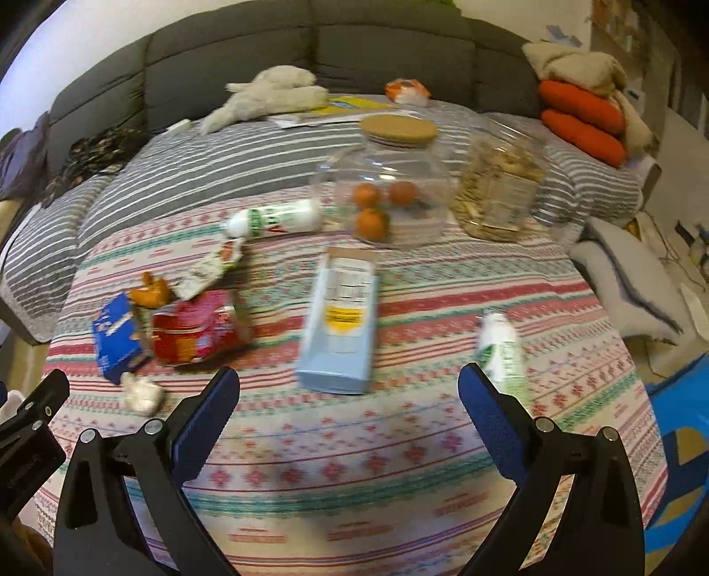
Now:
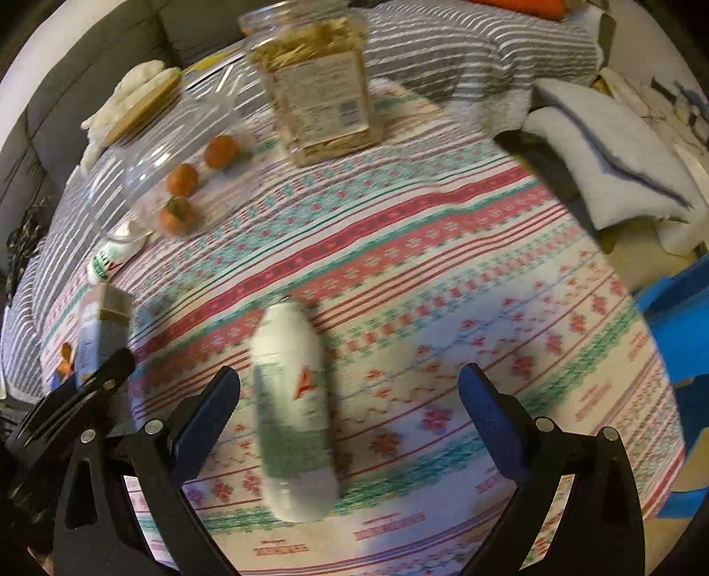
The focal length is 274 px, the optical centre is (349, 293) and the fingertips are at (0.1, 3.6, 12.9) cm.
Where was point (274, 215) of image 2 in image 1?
[460, 261]
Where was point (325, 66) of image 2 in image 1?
[522, 183]
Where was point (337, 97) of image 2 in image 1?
[515, 204]
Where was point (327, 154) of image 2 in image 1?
[488, 235]
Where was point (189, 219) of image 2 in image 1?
[386, 231]
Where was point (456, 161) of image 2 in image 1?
[555, 268]
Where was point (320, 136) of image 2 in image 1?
[493, 222]
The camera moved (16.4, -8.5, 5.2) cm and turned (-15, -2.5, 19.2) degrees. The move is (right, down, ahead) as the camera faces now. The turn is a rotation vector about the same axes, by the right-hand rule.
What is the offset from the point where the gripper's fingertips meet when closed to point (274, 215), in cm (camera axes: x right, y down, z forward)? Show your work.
In image 1: (460, 261)
Lens distortion: too large to triangulate
Depth by eye ≈ 20.5 cm
Right of the camera ≈ -6.0 cm
Down from the camera ≈ -6.1 cm
Offset = (right, down, depth) - fingertips = (-6.0, -6.1, 20.5) - (0.1, 3.6, 12.9) = (-6.1, -9.7, 7.6) cm
Between the fingers? no
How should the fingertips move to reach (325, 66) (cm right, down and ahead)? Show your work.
In image 1: (522, 183)
Lens distortion: too large to triangulate
Depth by eye ≈ 14.2 cm
Right of the camera ≈ -1.7 cm
Down from the camera ≈ -15.9 cm
Offset = (right, down, depth) - fingertips = (-1.7, -15.9, 14.2) - (0.1, 3.6, 12.9) = (-1.8, -19.5, 1.3) cm
Between the fingers? no
